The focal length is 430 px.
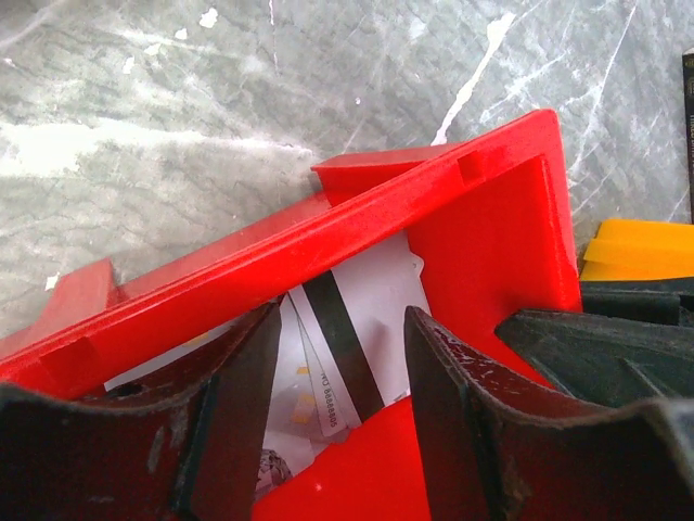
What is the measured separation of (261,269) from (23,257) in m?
0.090

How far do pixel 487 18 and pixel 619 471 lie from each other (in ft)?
0.706

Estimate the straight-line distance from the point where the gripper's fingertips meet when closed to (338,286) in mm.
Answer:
19

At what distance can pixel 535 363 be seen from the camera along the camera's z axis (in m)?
0.137

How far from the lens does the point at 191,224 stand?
0.146 metres

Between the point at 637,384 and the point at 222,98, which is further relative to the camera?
the point at 222,98

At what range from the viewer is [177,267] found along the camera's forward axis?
5.36 inches

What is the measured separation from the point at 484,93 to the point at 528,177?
0.106 metres

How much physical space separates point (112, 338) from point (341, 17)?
0.471ft

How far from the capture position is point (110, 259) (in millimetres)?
135

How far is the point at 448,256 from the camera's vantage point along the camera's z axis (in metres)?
0.159

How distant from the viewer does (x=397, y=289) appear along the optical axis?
178 mm

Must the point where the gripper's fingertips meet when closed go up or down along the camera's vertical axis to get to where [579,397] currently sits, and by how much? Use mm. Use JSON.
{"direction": "down", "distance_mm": 24}

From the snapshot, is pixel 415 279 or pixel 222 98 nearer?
pixel 222 98

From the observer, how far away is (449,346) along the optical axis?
10.7 centimetres

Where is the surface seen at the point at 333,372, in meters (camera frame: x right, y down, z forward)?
(-0.005, 0.044, 0.171)

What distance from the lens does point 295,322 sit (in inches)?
4.80

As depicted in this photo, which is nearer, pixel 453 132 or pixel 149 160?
pixel 149 160

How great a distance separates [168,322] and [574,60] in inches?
9.92

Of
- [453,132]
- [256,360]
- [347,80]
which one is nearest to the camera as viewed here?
[256,360]

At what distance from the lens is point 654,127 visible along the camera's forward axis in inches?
11.07

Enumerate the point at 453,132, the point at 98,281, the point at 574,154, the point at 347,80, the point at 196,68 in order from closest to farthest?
the point at 98,281 < the point at 196,68 < the point at 347,80 < the point at 453,132 < the point at 574,154

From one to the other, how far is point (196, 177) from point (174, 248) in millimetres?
25

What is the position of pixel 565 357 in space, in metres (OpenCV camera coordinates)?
(0.068, 0.029, 0.130)

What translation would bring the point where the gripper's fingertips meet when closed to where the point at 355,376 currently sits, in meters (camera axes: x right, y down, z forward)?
(0.003, 0.028, 0.028)

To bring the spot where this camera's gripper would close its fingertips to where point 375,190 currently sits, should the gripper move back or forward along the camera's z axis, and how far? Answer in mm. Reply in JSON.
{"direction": "back", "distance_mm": 57}

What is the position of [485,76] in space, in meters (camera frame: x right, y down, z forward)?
(0.066, -0.089, 0.201)
